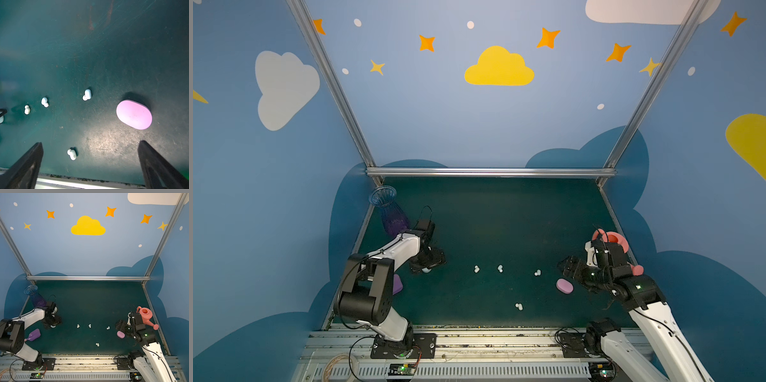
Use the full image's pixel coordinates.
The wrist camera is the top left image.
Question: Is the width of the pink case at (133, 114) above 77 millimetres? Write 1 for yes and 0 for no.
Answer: 0

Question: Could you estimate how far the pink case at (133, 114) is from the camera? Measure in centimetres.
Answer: 18.2 centimetres

